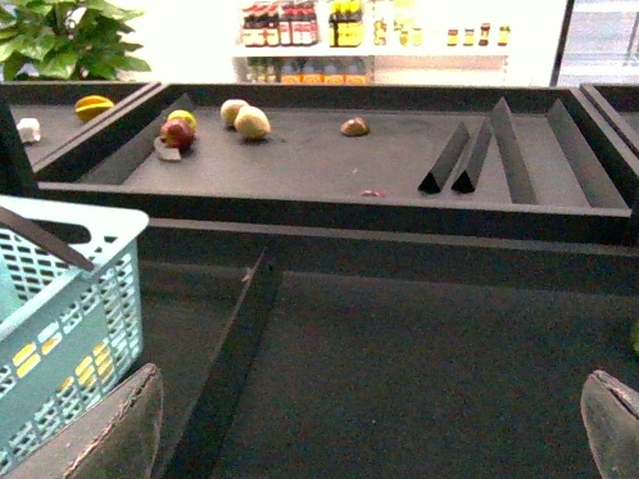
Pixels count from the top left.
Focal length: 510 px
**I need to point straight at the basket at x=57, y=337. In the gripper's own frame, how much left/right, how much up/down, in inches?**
10.2 inches left and 8.4 inches down

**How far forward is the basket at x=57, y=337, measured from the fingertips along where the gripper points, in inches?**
11.6 inches

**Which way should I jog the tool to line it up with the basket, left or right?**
left

